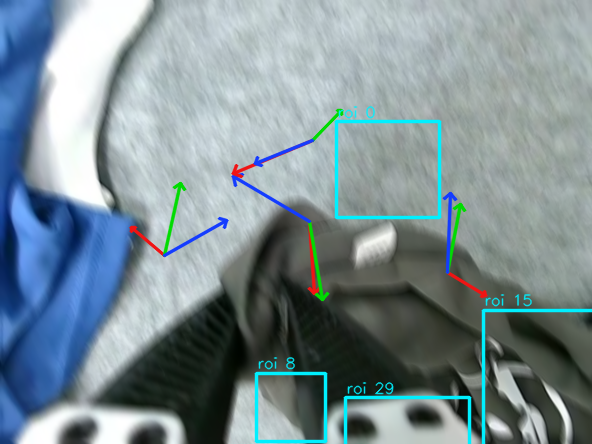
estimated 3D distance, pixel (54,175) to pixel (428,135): 168mm
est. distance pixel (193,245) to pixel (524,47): 177mm
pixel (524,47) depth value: 186mm
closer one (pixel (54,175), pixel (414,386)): Pixel (414,386)
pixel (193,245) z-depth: 209mm
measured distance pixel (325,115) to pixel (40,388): 193mm
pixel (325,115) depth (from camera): 195mm
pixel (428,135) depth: 195mm
